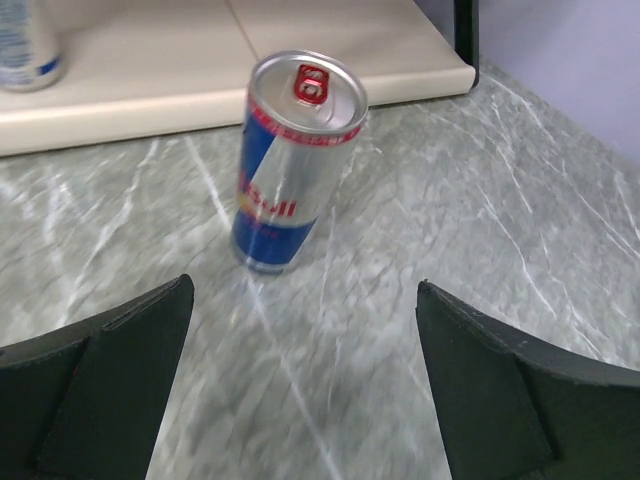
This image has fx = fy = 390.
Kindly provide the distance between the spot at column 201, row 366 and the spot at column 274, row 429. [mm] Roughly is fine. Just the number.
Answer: 55
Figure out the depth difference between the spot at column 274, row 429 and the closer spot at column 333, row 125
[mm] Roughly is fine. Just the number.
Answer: 57
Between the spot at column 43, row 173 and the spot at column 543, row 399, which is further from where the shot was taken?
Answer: spot at column 43, row 173
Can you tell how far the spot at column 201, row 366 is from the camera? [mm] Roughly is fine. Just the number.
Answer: 226
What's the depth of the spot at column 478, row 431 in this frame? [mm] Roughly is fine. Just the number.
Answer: 90
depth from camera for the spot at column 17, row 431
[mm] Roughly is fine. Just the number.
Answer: 64
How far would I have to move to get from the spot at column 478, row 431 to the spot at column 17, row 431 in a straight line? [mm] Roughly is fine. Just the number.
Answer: 92
